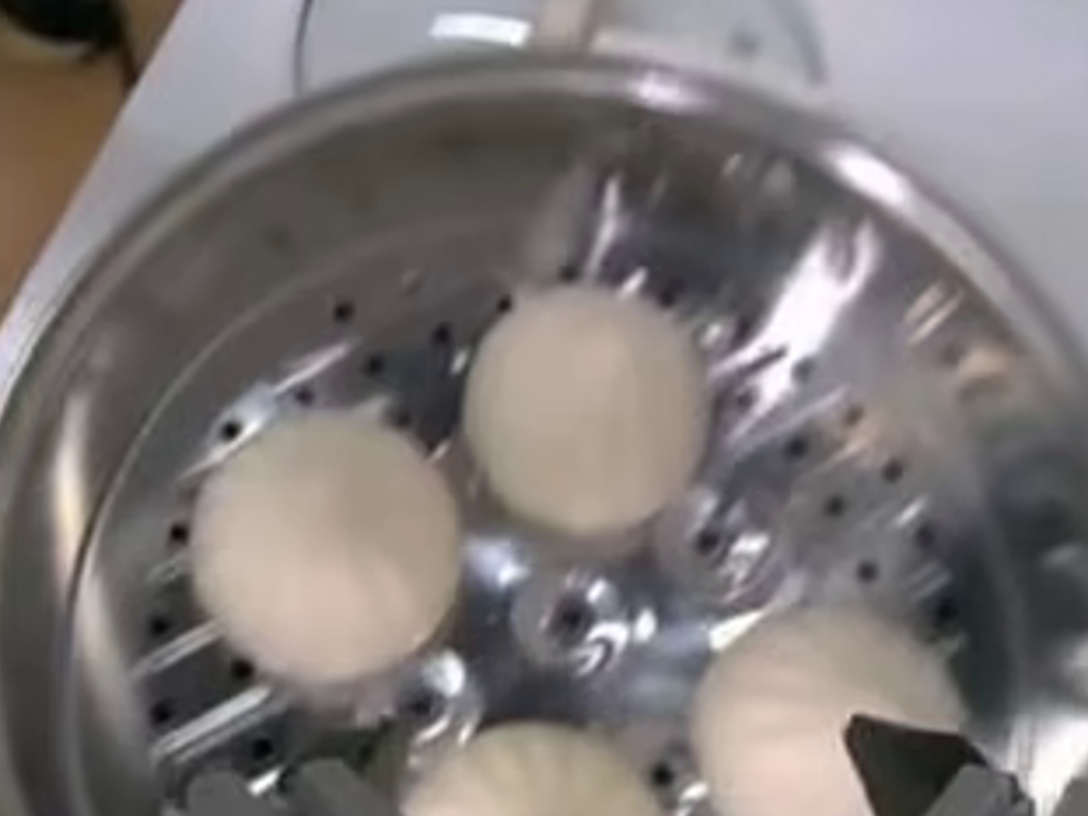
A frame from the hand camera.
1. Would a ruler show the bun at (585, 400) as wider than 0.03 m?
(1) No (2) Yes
2
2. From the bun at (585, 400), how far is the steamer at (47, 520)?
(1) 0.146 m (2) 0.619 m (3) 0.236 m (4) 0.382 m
1
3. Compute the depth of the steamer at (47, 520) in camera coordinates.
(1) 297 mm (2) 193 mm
1
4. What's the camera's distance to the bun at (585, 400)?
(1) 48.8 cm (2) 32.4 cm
2
